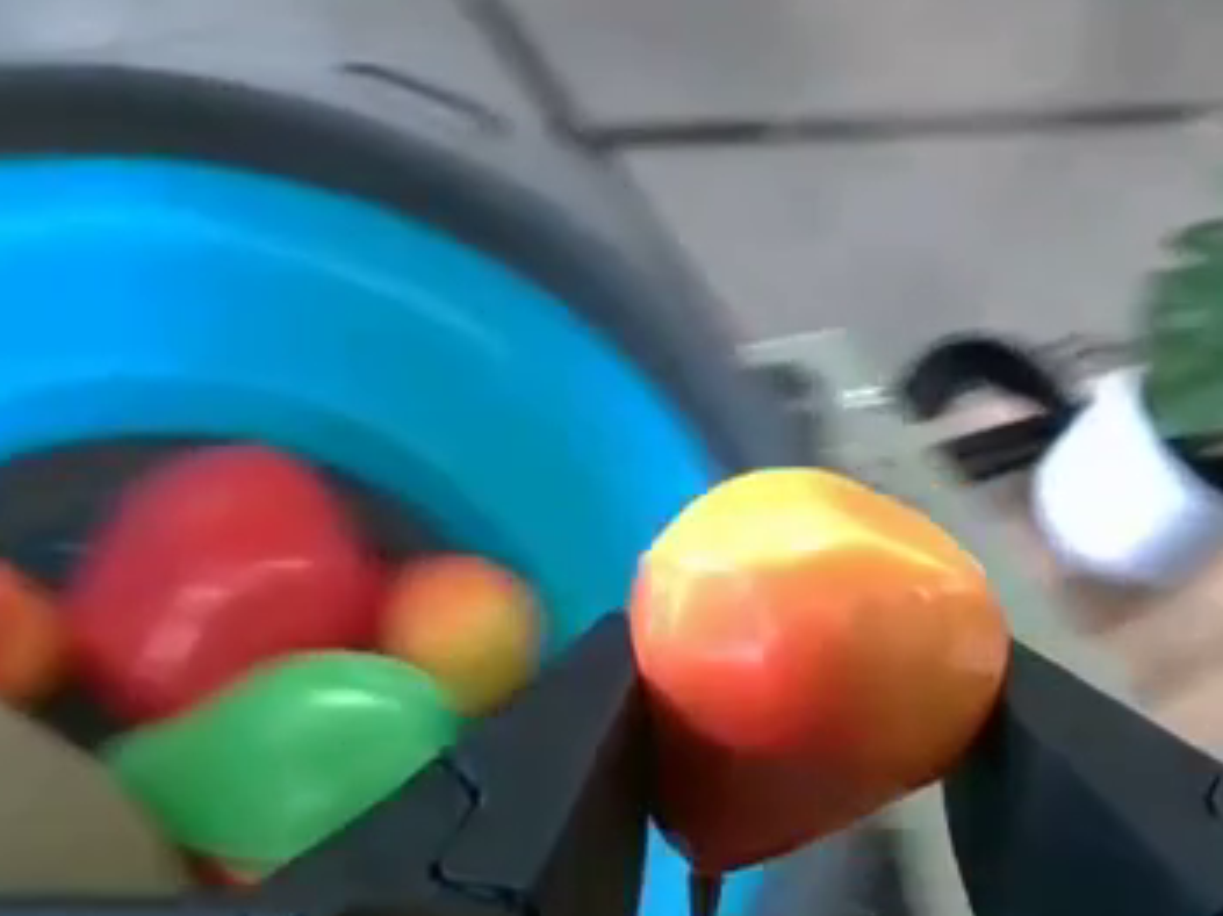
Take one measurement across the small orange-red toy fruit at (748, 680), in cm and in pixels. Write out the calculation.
Physical size ≈ 2.6 cm
Endpoints: (646, 560), (862, 815)
Apparent size = √((862 − 646)² + (815 − 560)²) = 334 px
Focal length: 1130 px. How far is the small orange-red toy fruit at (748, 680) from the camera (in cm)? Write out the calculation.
Distance from the camera = focal length × physical size / apparent size = 1130 × 2.6 / 334 = 8.8 cm
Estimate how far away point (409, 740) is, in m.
0.18
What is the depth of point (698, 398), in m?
0.21
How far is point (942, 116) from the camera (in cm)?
293.3
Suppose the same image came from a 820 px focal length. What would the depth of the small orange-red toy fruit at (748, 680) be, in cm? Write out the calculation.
Distance from the camera = focal length × physical size / apparent size = 820 × 2.6 / 334 = 6.4 cm
